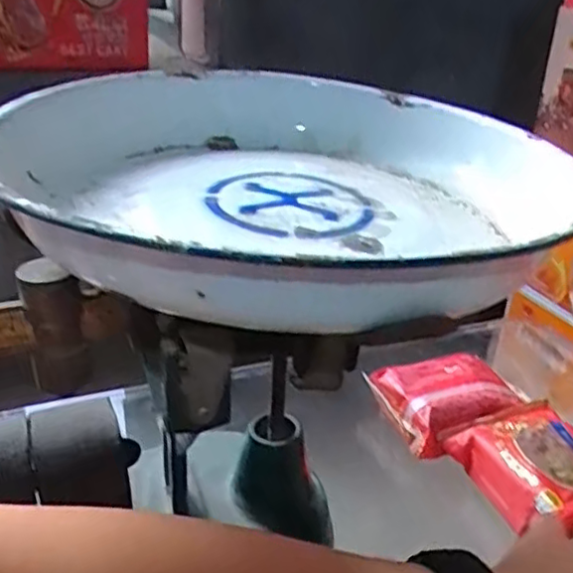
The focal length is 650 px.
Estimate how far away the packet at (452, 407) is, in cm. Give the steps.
Endpoints: (395, 425), (489, 365)
True size ≈ 9.0 cm
Size in pixels = sqrt((489 - 395)^2 + (425 - 365)^2) = 112 px
Distance from the camera = focal length * true size / size in pixels = 650 * 9.0 / 112 = 52.2 cm
